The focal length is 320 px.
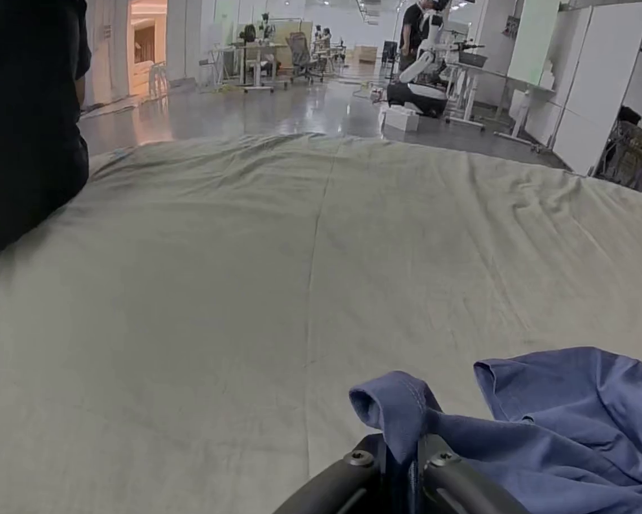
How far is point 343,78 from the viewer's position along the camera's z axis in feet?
18.70

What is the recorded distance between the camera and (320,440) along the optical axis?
201mm

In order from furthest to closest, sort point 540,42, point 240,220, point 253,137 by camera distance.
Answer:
1. point 540,42
2. point 253,137
3. point 240,220

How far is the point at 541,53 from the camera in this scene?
2519 millimetres

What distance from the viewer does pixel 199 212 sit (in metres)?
0.47

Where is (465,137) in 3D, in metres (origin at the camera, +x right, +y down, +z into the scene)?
(1.385, -1.251, 2.890)

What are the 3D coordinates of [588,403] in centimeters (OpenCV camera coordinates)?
(21.1, 11.6, 17.6)

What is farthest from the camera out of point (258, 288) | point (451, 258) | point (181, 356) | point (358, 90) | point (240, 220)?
point (358, 90)

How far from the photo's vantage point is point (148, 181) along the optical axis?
59.5 centimetres

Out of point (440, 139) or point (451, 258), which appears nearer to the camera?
point (451, 258)

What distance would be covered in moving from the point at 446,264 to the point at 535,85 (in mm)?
3639

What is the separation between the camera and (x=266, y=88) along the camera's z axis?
463.8 centimetres

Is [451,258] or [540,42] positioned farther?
[540,42]

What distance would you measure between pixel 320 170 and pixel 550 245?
1.383ft

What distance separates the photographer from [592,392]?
0.18m

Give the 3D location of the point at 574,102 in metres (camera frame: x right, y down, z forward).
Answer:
(2.313, -1.636, 2.232)

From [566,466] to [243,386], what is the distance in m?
0.24

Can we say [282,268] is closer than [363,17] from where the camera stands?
Yes

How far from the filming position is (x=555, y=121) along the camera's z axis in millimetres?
2609

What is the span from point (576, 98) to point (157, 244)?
351.4 cm

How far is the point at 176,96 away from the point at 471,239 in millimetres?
6165

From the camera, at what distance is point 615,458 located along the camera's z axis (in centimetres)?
12.5

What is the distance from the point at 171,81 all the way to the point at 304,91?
10.259 ft
